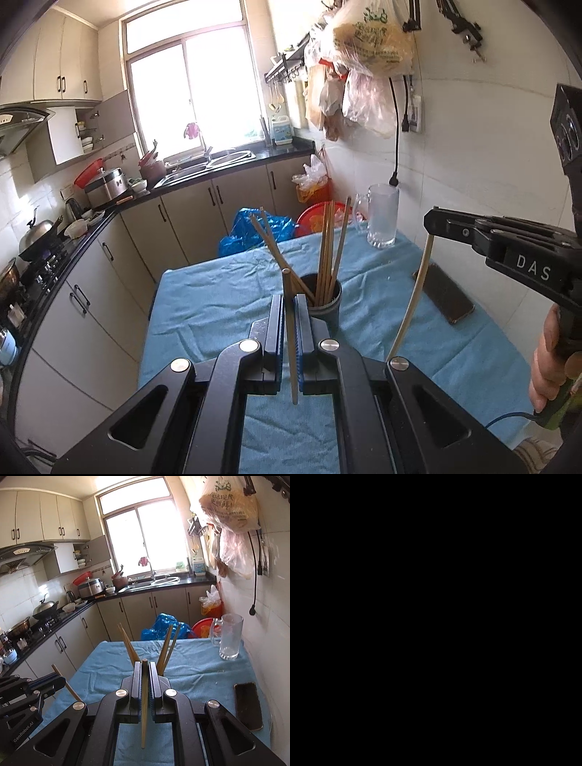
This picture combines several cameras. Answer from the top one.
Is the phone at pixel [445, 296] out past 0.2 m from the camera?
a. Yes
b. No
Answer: a
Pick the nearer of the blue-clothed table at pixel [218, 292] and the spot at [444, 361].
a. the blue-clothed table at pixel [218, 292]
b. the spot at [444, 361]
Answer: b
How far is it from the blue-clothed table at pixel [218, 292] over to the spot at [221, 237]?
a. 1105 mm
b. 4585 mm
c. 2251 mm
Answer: a
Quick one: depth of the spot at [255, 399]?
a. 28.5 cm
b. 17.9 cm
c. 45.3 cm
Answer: a
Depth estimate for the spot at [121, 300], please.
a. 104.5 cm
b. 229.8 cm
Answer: a
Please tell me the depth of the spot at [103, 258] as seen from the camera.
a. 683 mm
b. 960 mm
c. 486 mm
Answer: b
